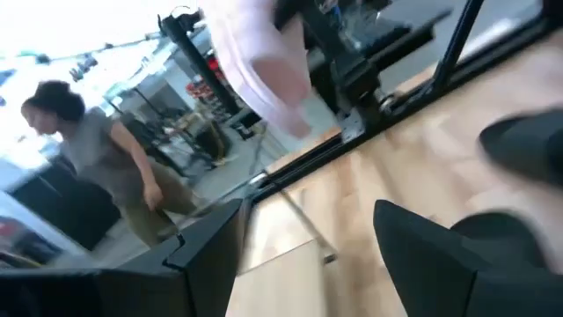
With left and right reversed by mistake, which of the pink slide located at (260, 54) or the black slide located at (521, 141) would be picked as 'the one on the right'?
=> the pink slide
With focus locked on the pink slide located at (260, 54), does the black slide located at (521, 141) sit in front of the focus or behind the focus?
=> behind the focus
If this image were rotated a full 360 degrees, on which side of the black slide located at (521, 141) would the pink slide located at (260, 54) be, right or left?
=> left
